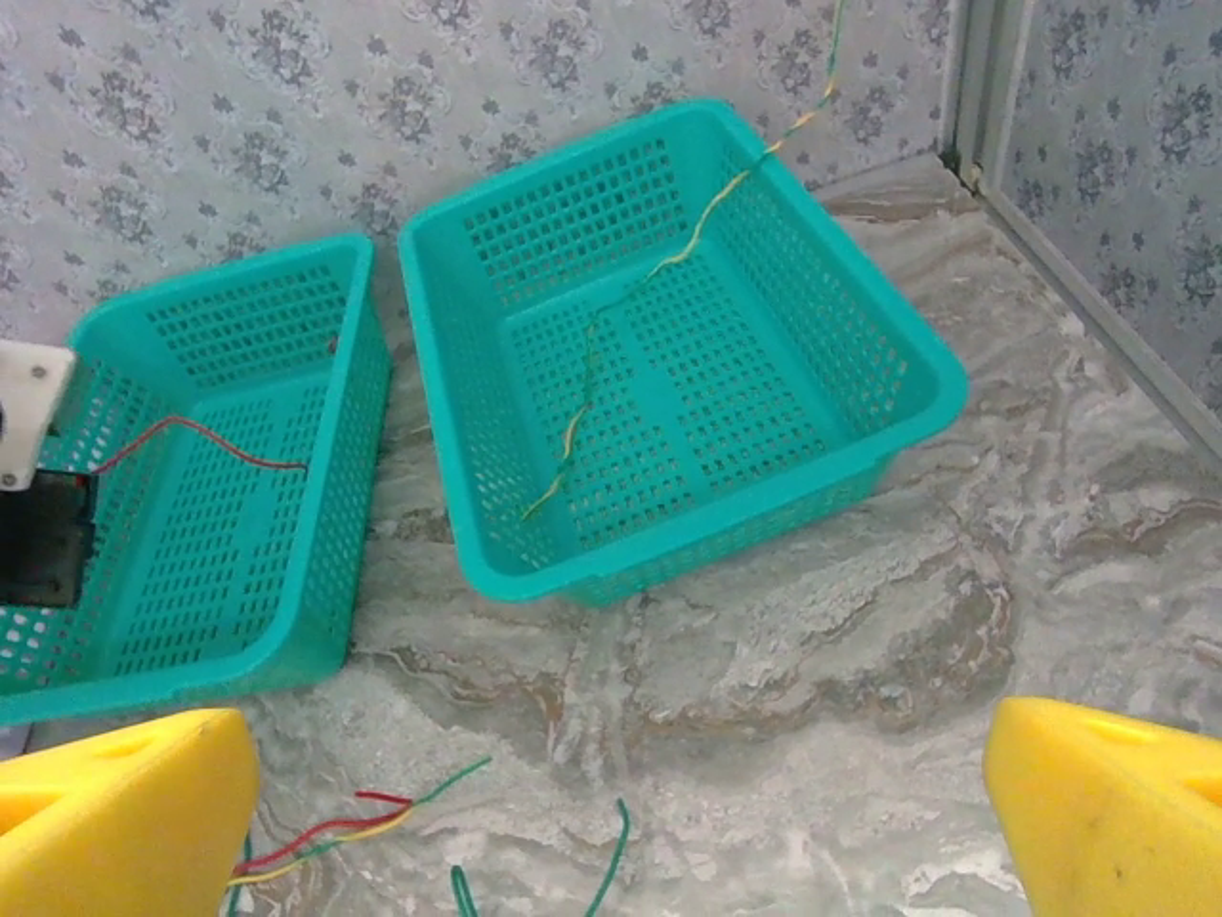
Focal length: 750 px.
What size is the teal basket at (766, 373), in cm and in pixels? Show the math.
Real span ≈ 26.0 cm
Edge pixels: (435, 436), (867, 262)
Span in the image = √((867 - 435)² + (436 - 262)²) = 466 px
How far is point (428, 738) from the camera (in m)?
0.43
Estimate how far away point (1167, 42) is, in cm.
42.4
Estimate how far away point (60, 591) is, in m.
0.36
